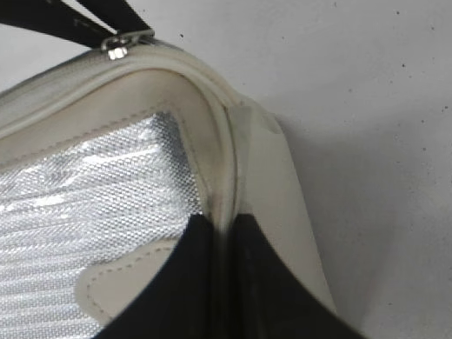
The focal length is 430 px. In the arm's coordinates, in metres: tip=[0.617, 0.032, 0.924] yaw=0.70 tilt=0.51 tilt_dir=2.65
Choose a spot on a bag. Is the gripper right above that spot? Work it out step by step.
Bag: at (82, 170)
Spot straight below the gripper: (266, 212)
Error right in the image ≈ -0.057 m
Error up in the image ≈ 0.024 m
Image right, in the arm's axes = (cos(yaw), sin(yaw)) = (cos(0.70), sin(0.70)) = (0.765, 0.644)
Image up, in the arm's axes = (-sin(yaw), cos(yaw)) = (-0.644, 0.765)
Move = error right × image right + error up × image up = -0.057 × (0.765, 0.644) + 0.024 × (-0.644, 0.765) = (-0.059, -0.018) m
Target = tip + move = (0.617, 0.032) + (-0.059, -0.018) = (0.558, 0.014) m
Length of the move = √((-0.059)² + (-0.018)²) = 0.062 m
Lined up (within 0.02 m)? 0.062 ≥ 0.02, so no
